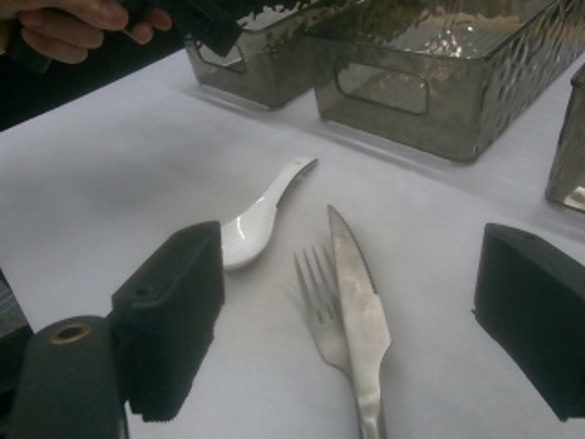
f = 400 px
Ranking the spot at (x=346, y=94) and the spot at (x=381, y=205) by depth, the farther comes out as the spot at (x=346, y=94).
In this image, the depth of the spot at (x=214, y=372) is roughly 20.2cm.
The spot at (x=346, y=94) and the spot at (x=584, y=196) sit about 18.2cm from each other.
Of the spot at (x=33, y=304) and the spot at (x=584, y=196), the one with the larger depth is the spot at (x=33, y=304).
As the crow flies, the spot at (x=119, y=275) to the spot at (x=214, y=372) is 10.7cm.
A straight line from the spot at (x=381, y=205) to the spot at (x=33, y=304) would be 23.5cm long.
